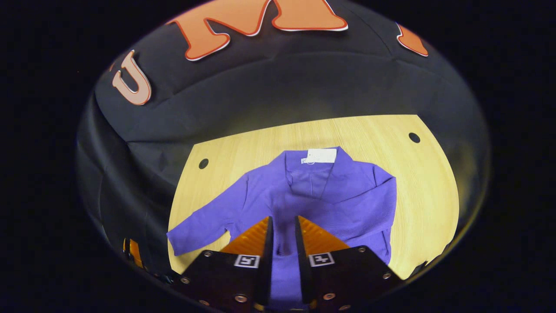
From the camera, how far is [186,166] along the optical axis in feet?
1.774

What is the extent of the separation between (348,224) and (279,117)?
42.5cm

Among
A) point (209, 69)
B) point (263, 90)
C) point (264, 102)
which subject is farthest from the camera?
point (264, 102)

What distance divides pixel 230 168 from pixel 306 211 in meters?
0.299

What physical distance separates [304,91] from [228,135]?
0.369 m

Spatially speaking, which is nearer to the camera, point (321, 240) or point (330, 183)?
point (321, 240)

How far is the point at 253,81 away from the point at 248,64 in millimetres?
62

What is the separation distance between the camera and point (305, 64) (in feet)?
0.835

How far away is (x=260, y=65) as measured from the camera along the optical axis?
0.850ft

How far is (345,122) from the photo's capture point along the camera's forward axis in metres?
0.464

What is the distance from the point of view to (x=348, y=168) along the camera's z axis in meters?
0.345

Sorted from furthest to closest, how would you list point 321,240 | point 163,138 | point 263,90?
1. point 163,138
2. point 263,90
3. point 321,240

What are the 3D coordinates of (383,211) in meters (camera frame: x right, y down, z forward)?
(0.246, 0.137, 0.239)

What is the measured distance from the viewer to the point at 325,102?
38.5 cm

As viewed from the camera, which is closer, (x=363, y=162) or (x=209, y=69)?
(x=209, y=69)

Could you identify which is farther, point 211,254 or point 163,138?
point 163,138

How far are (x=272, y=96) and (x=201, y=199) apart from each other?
0.437 m

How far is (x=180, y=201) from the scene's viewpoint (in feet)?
1.395

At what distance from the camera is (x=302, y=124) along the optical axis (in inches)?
20.10

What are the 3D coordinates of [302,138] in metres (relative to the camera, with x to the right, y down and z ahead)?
(0.080, -0.084, 0.466)

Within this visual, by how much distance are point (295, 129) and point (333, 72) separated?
0.276m

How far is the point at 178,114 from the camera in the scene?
1.247 feet

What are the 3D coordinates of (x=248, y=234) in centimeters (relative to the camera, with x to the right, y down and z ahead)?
(-2.7, 7.3, 10.5)
